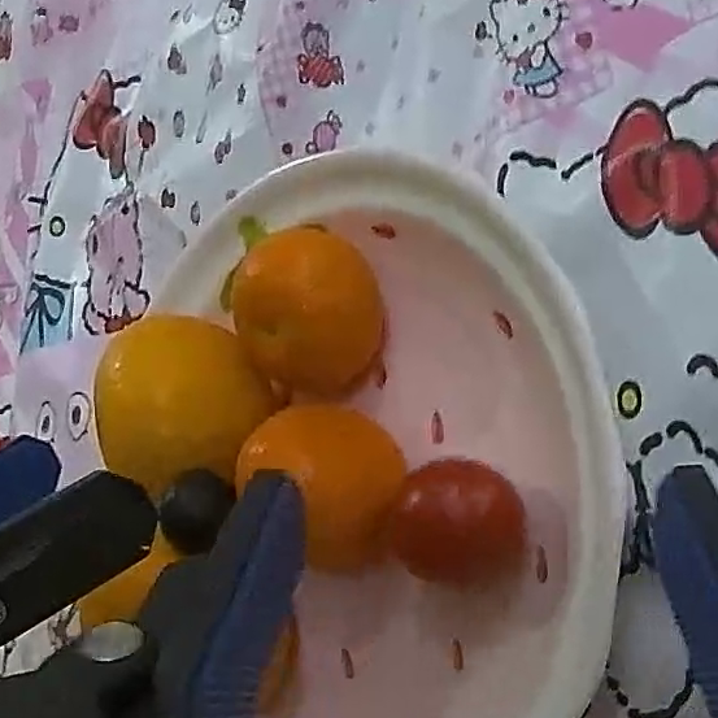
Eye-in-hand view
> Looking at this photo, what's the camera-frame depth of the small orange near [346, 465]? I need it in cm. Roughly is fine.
19 cm
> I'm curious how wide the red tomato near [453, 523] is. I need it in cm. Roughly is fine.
3 cm
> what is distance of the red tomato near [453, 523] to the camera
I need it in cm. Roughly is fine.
17 cm
